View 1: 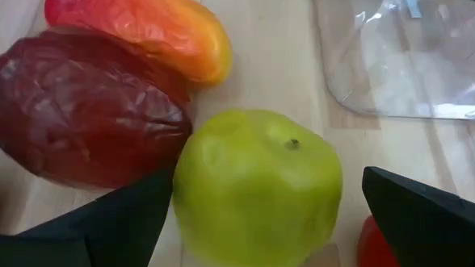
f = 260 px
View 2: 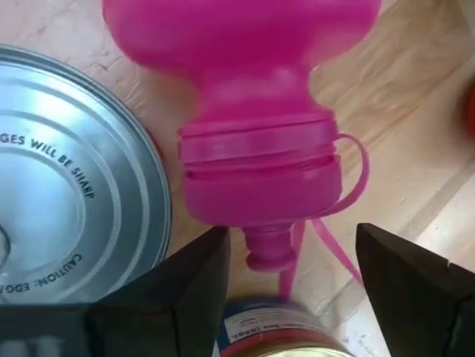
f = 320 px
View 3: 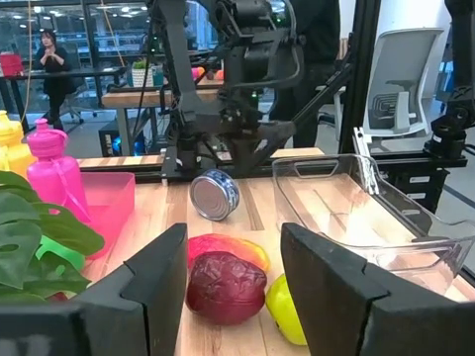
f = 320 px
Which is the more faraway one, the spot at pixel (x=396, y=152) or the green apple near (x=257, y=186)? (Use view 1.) spot at pixel (x=396, y=152)
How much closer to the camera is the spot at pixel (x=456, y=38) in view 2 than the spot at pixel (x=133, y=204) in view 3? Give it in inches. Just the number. 17.5
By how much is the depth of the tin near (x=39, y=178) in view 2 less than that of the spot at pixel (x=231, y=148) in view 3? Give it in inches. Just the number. 17.4
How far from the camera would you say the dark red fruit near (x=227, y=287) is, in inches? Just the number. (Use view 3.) 13.1
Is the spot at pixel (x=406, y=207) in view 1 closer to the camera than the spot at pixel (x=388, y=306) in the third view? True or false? false
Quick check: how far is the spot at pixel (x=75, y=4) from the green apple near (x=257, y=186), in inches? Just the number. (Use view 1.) 5.8
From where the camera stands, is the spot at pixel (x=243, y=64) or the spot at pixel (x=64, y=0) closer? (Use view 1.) spot at pixel (x=64, y=0)
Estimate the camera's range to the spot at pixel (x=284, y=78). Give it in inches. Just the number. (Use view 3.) 17.4
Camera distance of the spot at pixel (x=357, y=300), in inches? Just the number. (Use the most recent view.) 2.5
